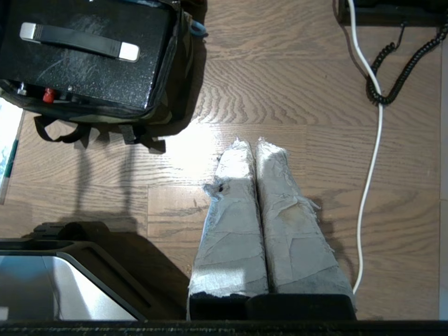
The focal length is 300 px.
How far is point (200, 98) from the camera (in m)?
0.643
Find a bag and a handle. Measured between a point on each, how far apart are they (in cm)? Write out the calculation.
Bag: at (87, 59), depth ≈ 48.9 cm
Handle: at (44, 34), depth ≈ 47.9 cm
Offset in the image plane ≈ 7.6 cm
Depth offset = 48.9 - 47.9 = 1.0 cm
Straight-line distance = sqrt(offset in the image plane^2 + depth offset^2) = sqrt(7.6^2 + 1.0^2) = 7.7 cm
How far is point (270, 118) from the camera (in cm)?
63.6
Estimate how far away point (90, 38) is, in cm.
47.0
